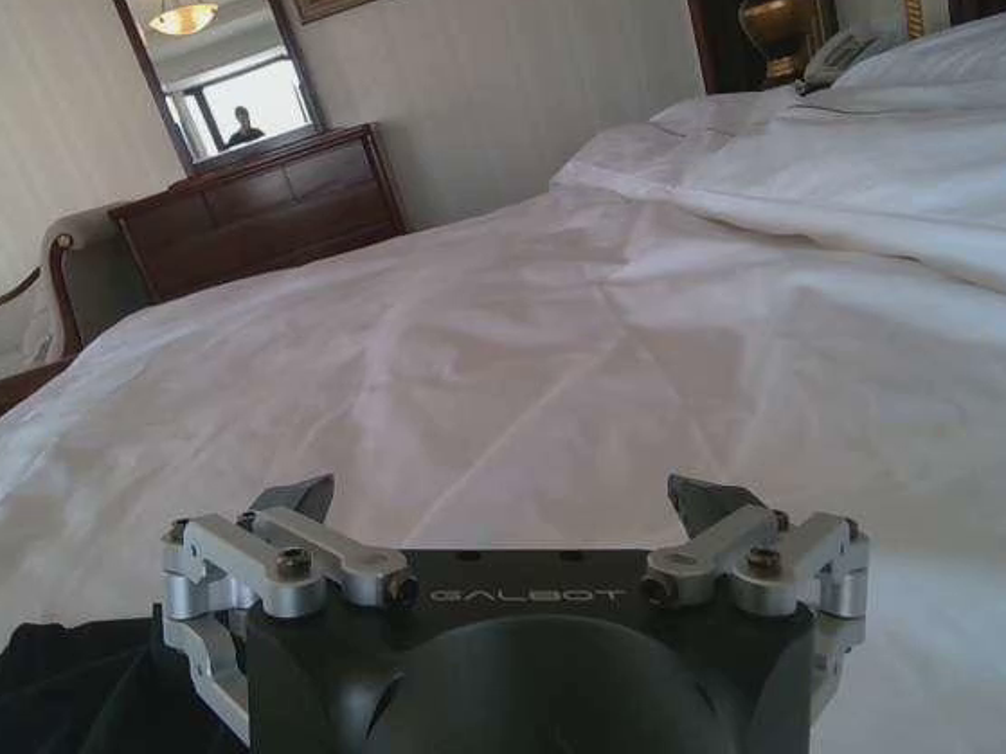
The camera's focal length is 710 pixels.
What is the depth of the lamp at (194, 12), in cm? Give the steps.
Physical span ~ 23.1 cm
Edges: (162, 2), (213, 19)
Span in pixels = sqrt((213 - 162)**2 + (19 - 2)**2) = 54 px
Depth = focal length * physical span / span in pixels = 710 * 23.1 / 54 = 303.7 cm
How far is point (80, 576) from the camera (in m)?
0.511
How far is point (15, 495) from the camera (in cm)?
69.1
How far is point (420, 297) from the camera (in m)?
0.900
